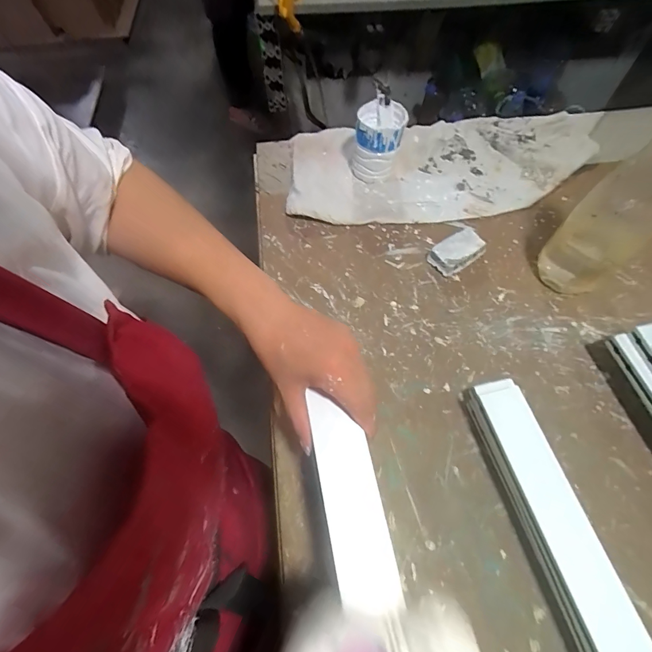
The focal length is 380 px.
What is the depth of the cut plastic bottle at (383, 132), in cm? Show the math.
Edge pixels: (387, 97), (358, 178)
Real size: about 11.9 cm
Apparent size = sqrt((387 - 358)^2 + (178 - 97)^2) = 86 px
Depth = focal length * real size / apparent size = 380 * 11.9 / 86 = 52.6 cm
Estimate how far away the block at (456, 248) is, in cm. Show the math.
Edge pixels: (433, 267), (479, 236)
Real size: about 6.8 cm
Apparent size = sqrt((479 - 433)^2 + (267 - 236)^2) = 55 px
Depth = focal length * real size / apparent size = 380 * 6.8 / 55 = 47.0 cm
